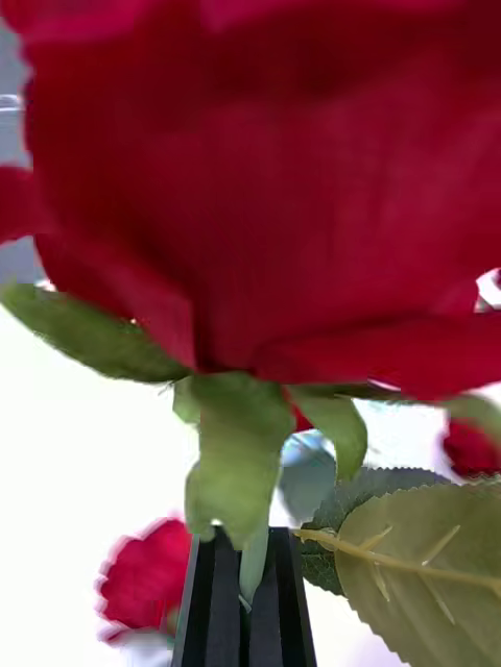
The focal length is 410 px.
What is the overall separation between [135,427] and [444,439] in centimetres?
34.2

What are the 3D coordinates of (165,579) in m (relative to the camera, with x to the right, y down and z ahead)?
(-0.054, 0.161, 0.264)

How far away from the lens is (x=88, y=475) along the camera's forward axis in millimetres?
347

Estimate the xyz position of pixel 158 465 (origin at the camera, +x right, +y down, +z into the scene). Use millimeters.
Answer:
(-81, 119, 369)

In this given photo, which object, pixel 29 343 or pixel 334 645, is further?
pixel 29 343

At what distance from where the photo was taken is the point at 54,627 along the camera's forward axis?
28.1 centimetres

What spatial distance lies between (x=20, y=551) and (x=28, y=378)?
0.495ft

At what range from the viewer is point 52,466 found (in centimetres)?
34.4

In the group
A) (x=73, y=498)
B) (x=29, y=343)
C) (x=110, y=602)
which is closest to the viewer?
(x=110, y=602)

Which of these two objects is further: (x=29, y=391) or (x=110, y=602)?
(x=29, y=391)

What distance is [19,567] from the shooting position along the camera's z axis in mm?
296

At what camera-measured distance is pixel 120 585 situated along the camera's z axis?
0.866ft

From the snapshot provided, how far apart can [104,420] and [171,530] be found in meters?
0.14

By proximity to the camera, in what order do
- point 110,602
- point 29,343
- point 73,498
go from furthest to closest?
point 29,343 > point 73,498 > point 110,602

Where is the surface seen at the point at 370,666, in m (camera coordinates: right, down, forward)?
(0.096, 0.262, 0.318)

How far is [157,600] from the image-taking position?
26.1 centimetres

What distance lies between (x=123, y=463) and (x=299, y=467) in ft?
0.51

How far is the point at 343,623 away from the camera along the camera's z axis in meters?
0.33

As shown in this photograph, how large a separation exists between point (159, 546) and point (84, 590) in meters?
0.08

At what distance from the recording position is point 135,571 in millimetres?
265

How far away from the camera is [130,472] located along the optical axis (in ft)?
1.18

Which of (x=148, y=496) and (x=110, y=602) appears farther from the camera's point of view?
(x=148, y=496)

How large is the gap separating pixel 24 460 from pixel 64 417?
48 mm
